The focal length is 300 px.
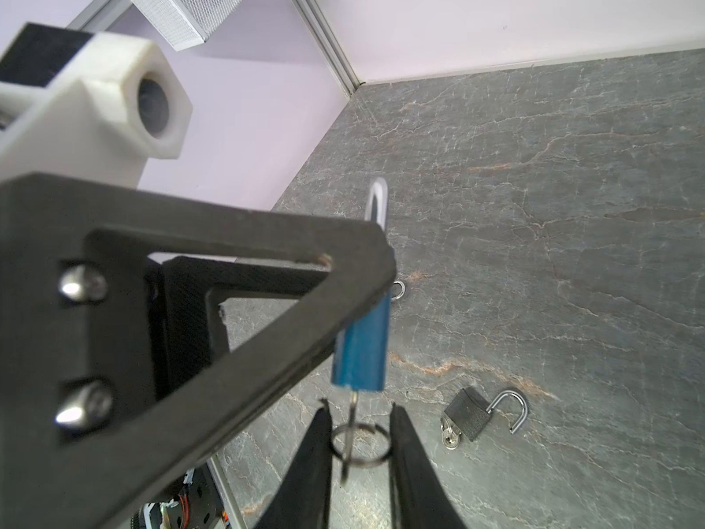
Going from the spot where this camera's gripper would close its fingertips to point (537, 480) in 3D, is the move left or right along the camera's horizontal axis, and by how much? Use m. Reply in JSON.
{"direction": "right", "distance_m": 0.146}

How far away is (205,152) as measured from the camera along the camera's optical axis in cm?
60.1

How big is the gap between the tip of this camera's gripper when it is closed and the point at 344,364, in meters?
0.035

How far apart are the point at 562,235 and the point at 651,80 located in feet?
0.711

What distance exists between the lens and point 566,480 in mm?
229

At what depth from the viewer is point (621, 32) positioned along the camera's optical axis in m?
0.367

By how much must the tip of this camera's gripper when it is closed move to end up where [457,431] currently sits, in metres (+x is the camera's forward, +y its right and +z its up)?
(0.183, 0.097, -0.098)

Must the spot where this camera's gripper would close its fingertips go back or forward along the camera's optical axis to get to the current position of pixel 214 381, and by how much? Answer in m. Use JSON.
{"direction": "back", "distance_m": 0.038}

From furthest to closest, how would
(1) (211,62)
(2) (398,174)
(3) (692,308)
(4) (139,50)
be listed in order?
(1) (211,62) > (2) (398,174) > (3) (692,308) > (4) (139,50)

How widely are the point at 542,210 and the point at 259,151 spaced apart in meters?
0.574

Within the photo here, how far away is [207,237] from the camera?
0.221 ft

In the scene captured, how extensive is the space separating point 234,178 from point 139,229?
2.117ft

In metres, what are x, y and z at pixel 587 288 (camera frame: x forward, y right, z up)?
(0.276, 0.222, -0.021)

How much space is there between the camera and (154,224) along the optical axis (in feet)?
0.212

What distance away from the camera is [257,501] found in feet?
1.196

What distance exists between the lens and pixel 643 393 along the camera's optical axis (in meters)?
0.227

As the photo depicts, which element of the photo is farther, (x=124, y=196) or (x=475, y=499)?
(x=475, y=499)

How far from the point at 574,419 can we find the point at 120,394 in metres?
0.306

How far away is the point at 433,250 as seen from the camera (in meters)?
0.388

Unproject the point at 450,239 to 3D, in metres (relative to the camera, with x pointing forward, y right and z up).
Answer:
(0.383, 0.128, 0.032)

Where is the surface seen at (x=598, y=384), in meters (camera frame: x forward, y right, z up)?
(0.243, 0.203, -0.092)

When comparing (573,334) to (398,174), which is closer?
(573,334)

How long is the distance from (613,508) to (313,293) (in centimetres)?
28.6

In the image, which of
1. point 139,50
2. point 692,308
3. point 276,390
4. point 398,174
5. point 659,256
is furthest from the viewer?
point 398,174

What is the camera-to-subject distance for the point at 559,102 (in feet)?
1.271

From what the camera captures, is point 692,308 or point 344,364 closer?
point 344,364

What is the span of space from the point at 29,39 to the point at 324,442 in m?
0.153
